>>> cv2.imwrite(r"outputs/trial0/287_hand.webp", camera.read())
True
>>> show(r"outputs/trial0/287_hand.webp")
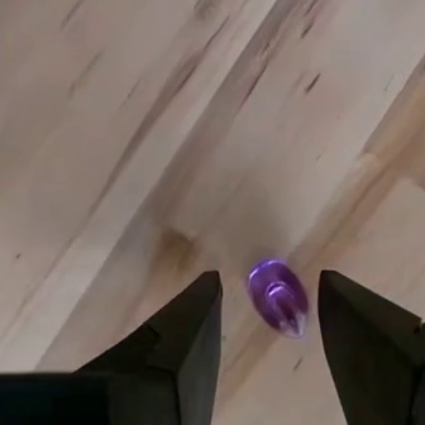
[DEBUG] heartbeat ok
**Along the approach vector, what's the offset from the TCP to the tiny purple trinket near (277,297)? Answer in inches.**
approx. 0.3 inches

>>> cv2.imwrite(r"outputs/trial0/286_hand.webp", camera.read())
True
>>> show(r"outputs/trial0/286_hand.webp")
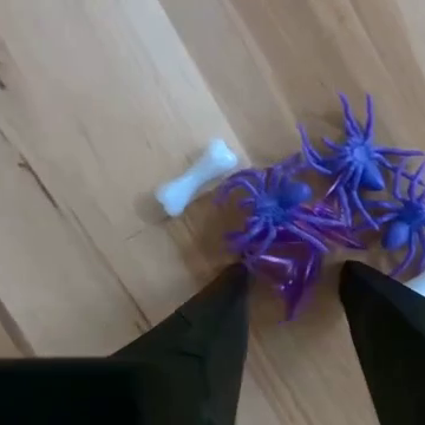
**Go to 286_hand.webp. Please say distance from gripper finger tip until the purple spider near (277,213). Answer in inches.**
approx. 0.8 inches

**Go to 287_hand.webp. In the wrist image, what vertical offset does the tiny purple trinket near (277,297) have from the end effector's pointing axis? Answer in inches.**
down 0.3 inches

